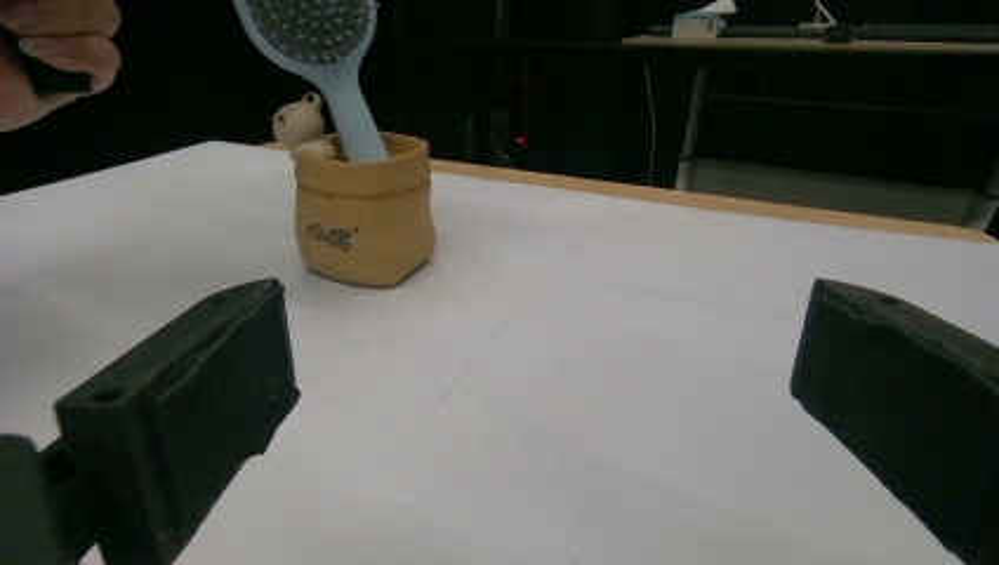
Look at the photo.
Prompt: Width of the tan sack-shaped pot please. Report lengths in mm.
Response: 80 mm

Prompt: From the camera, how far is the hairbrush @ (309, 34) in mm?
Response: 266 mm

